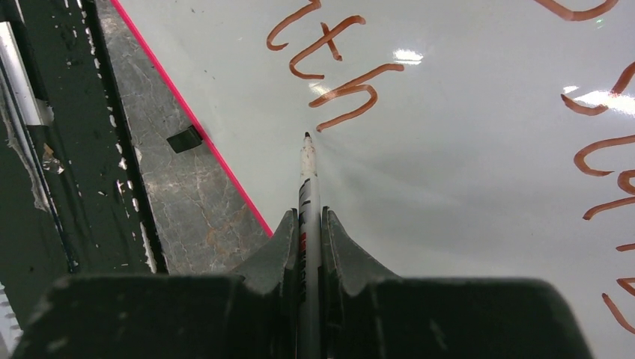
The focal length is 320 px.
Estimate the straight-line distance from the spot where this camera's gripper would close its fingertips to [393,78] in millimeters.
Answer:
75

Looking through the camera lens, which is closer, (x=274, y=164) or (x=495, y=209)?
(x=495, y=209)

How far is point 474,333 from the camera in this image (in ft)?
0.10

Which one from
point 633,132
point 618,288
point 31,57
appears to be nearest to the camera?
point 633,132

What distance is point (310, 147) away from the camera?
17.1 cm

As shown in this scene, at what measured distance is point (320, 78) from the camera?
0.17m

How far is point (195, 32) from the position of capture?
0.616 ft

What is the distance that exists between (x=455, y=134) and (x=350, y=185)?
2.59 inches

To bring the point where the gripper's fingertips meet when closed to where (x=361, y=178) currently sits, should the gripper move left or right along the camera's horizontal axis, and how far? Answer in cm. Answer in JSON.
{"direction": "right", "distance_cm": 2.8}

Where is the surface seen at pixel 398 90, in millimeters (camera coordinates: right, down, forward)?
(39, -43, 152)

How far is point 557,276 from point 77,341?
0.20m

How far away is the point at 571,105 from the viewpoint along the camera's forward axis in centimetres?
12.5

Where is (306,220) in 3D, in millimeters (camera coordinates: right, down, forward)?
(-4, 15, 123)

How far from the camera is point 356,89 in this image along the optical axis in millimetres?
161

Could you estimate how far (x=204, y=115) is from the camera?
0.722ft

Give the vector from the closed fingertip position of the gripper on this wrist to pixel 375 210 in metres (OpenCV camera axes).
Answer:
(0.037, 0.001, 0.045)

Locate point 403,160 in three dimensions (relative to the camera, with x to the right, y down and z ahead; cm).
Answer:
(4.6, -1.1, 16.9)

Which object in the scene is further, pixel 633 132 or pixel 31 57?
pixel 31 57

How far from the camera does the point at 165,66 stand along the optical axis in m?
0.21

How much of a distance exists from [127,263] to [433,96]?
26.5cm

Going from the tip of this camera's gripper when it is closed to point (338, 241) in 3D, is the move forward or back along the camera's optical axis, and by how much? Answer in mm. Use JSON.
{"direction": "back", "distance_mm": 50}

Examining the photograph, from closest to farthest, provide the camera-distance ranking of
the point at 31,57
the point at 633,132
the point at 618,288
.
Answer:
the point at 633,132, the point at 618,288, the point at 31,57

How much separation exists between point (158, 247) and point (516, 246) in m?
0.26

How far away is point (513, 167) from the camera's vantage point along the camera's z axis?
0.481ft

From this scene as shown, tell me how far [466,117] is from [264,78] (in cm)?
10.8

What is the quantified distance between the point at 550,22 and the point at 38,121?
311 millimetres
